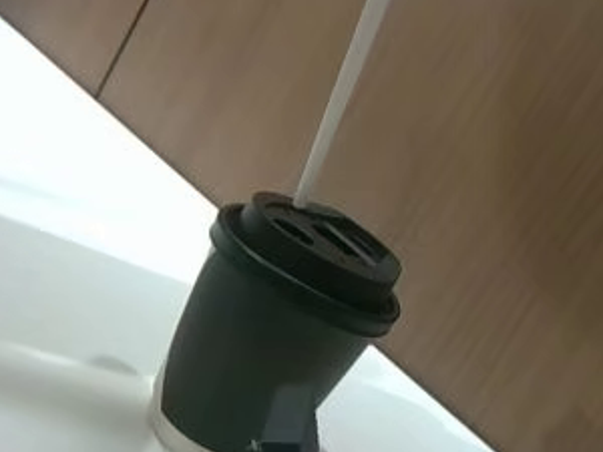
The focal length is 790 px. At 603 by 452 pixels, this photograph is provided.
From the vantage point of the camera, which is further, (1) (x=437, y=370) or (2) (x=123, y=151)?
(2) (x=123, y=151)

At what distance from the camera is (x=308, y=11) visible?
62.5 centimetres

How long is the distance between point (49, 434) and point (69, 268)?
14.4 cm

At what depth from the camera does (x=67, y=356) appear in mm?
371

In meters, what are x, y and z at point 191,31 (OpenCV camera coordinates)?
(-0.091, -0.166, 0.696)

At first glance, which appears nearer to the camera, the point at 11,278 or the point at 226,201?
the point at 11,278

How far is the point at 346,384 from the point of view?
0.49 m

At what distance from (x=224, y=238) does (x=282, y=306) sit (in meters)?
0.04

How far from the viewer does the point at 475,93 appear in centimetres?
53.6

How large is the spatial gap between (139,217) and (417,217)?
0.19 metres

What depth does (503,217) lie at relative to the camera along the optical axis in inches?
20.41

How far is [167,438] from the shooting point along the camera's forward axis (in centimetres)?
34.2

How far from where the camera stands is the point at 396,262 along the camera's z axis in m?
0.35

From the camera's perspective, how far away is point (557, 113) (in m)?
0.50

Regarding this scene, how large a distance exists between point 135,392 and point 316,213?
0.11m

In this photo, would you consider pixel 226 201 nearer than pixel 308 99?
No

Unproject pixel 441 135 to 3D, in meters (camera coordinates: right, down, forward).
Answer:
(0.098, -0.064, 0.550)

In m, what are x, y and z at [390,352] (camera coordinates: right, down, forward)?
(0.064, 0.091, 0.562)

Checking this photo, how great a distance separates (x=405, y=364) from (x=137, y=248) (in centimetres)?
19.7

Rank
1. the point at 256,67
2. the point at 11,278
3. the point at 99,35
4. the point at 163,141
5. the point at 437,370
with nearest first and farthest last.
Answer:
the point at 11,278 < the point at 437,370 < the point at 256,67 < the point at 163,141 < the point at 99,35

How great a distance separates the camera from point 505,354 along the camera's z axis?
51.2cm

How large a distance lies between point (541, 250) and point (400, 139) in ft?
0.44

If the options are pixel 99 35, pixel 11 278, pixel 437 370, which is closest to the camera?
pixel 11 278
